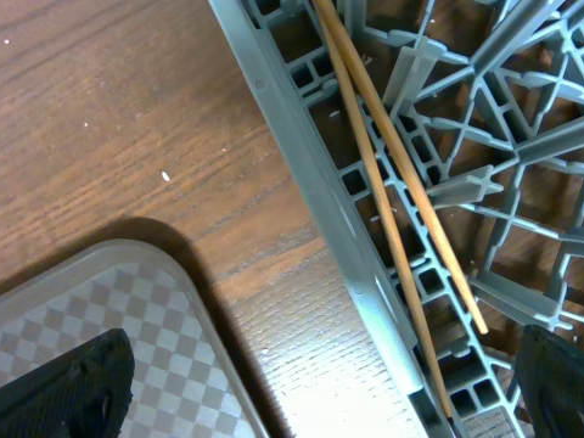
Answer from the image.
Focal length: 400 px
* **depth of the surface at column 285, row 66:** 213 mm
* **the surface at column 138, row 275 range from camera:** 251 mm
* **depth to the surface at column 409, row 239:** 218 mm
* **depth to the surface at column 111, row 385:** 89 mm
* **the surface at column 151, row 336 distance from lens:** 251 mm
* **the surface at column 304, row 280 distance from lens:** 240 mm
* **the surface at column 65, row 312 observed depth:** 260 mm
